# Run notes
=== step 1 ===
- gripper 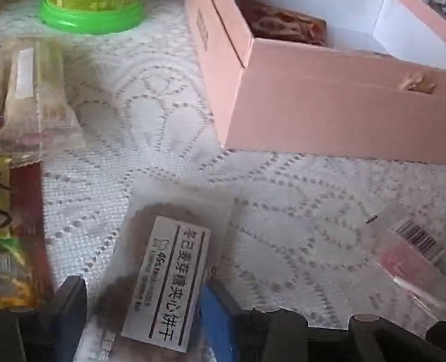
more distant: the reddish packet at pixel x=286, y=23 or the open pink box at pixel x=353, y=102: The reddish packet.
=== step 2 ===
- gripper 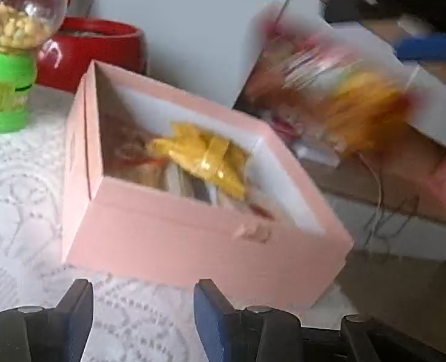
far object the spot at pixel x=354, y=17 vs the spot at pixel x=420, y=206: The spot at pixel x=420, y=206.
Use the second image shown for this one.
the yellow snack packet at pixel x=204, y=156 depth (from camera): 0.35 m.
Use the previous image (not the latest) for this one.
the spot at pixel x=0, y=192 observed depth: 0.18 m.
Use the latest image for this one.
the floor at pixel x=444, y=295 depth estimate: 1.96 m.
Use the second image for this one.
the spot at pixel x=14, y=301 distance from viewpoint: 0.22 m.
